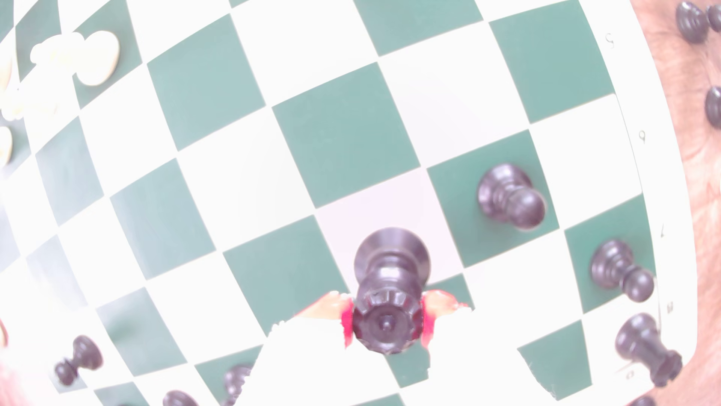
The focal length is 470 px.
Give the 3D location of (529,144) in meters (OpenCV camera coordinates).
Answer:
(0.050, -0.023, 0.144)

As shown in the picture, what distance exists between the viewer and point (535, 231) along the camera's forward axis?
0.495 feet

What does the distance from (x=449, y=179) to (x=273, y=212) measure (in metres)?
0.059

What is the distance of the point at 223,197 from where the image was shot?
0.491ft

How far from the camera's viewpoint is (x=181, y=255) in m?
0.155

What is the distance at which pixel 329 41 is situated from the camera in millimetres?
138

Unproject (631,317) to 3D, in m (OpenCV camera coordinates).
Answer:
(0.102, 0.042, 0.157)

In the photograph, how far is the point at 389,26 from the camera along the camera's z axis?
5.39 inches

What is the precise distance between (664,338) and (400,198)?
13.4 cm

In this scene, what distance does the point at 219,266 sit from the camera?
155mm

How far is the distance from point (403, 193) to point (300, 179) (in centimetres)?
3.3

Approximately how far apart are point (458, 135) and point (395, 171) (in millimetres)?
23

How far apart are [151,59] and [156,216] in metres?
0.058

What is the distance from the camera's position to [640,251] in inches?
5.96

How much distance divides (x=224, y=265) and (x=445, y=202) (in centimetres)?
7.9

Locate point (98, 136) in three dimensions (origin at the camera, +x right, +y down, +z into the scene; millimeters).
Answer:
(-108, -29, 145)

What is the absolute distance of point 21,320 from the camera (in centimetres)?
16.5

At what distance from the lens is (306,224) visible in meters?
0.151
